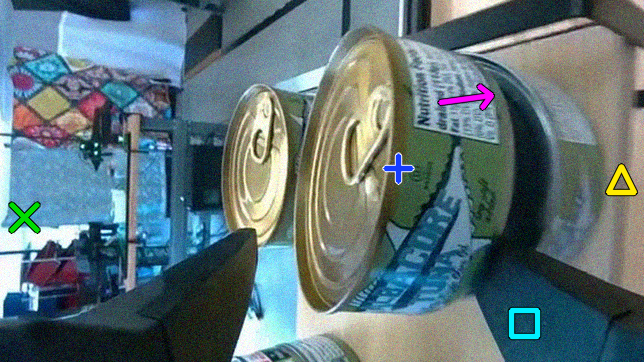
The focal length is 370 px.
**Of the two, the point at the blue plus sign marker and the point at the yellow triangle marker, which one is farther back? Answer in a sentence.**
The point at the yellow triangle marker is farther.

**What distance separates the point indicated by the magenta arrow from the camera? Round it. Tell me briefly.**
10 cm.

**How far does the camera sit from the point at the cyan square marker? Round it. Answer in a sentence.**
I'd say 8 cm.

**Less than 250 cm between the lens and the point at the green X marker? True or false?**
False

